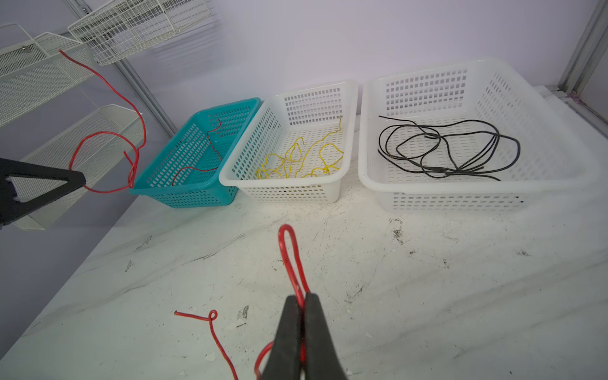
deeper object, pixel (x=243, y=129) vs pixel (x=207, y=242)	pixel (x=243, y=129)
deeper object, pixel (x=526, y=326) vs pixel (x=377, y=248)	pixel (x=377, y=248)
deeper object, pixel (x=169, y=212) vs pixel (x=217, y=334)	pixel (x=169, y=212)
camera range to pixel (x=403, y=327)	27.7 centimeters
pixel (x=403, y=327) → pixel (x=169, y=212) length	57.9 centimeters
